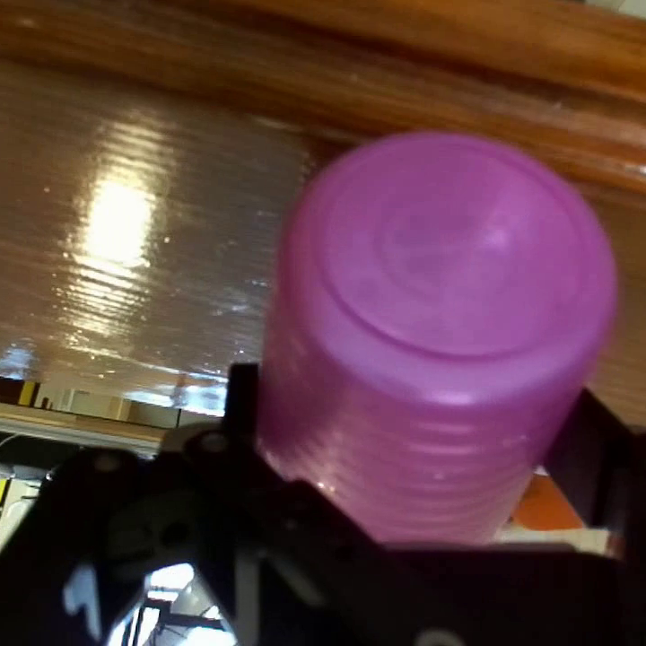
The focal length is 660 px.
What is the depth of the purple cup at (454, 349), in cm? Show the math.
Actual size ~ 6.4 cm
Endpoints: (278, 255), (569, 410)
Size in pixels = sqrt((569 - 278)**2 + (410 - 255)**2) = 330 px
Depth = focal length * actual size / size in pixels = 660 * 6.4 / 330 = 12.8 cm
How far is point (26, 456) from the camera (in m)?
1.978
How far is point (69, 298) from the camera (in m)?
0.235
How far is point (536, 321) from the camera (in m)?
0.123
